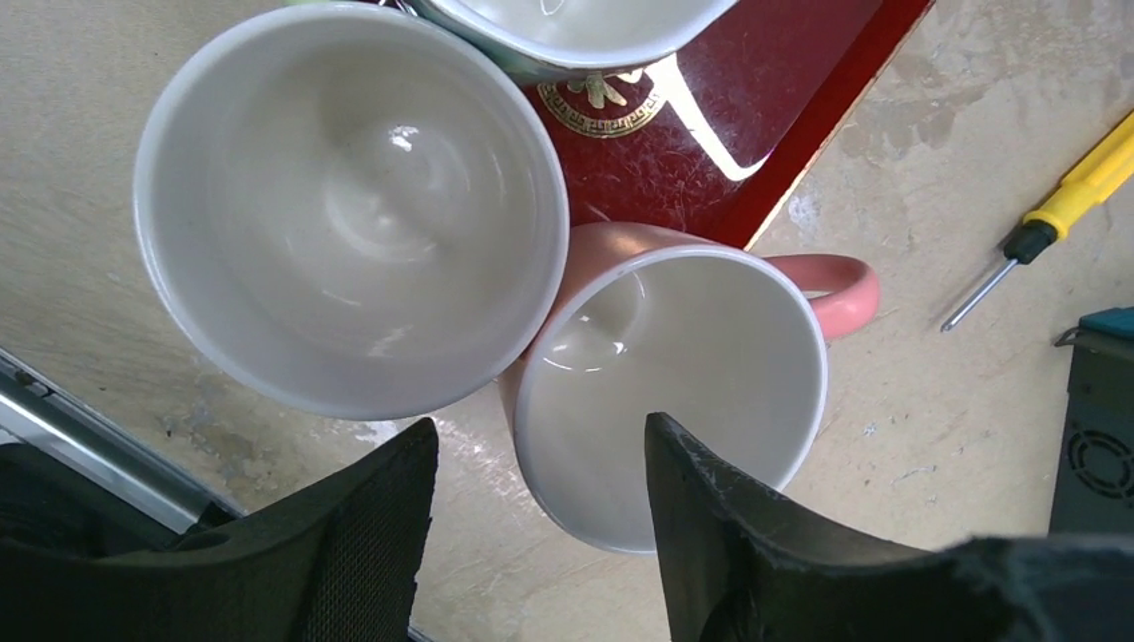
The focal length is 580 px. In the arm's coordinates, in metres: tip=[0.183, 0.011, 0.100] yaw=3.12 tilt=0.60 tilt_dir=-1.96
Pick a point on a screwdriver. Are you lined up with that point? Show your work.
Screwdriver: at (1103, 170)
Where the gripper would land if lowered vertically: (501, 328)
Offset right in the image ≈ 0.278 m
Offset up in the image ≈ 0.063 m
Image right, in the arm's axes = (cos(yaw), sin(yaw)) = (cos(3.12), sin(3.12)) = (-1.000, 0.022)
Image up, in the arm's axes = (-sin(yaw), cos(yaw)) = (-0.022, -1.000)
Move = offset right × image right + offset up × image up = 0.278 × (-1.000, 0.022) + 0.063 × (-0.022, -1.000) = (-0.279, -0.057) m
Target = tip + move = (0.183, 0.011) + (-0.279, -0.057) = (-0.096, -0.046) m
Distance to move = √((-0.279)² + (-0.057)²) = 0.285 m
Lined up (within 0.02 m)? 0.285 ≥ 0.02, so no
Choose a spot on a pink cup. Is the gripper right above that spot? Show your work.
Pink cup: at (718, 361)
Where the gripper would land if lowered vertically: (501, 328)
Offset right in the image ≈ 0.059 m
Offset up in the image ≈ 0.005 m, ignoring height (the point only appears below the landing spot because of the viewpoint)
Image right, in the arm's axes = (cos(yaw), sin(yaw)) = (cos(3.12), sin(3.12)) = (-1.000, 0.022)
Image up, in the arm's axes = (-sin(yaw), cos(yaw)) = (-0.022, -1.000)
Move = offset right × image right + offset up × image up = 0.059 × (-1.000, 0.022) + 0.005 × (-0.022, -1.000) = (-0.059, -0.004) m
Target = tip + move = (0.183, 0.011) + (-0.059, -0.004) = (0.124, 0.007) m
Distance to move = √((-0.059)² + (-0.004)²) = 0.059 m
Lined up (within 0.02 m)? 0.059 ≥ 0.02, so no
